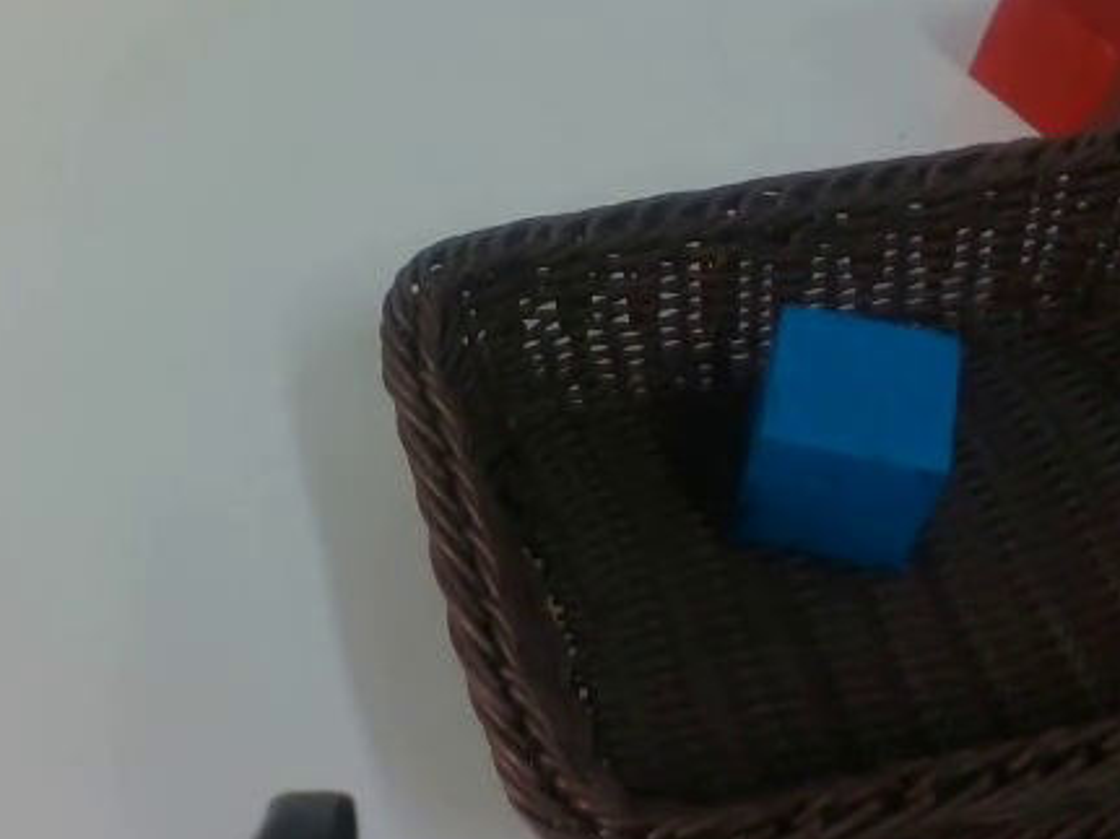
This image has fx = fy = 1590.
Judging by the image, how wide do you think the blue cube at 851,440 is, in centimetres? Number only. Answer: 5.2
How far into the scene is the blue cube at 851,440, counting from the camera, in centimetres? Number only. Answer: 42.4
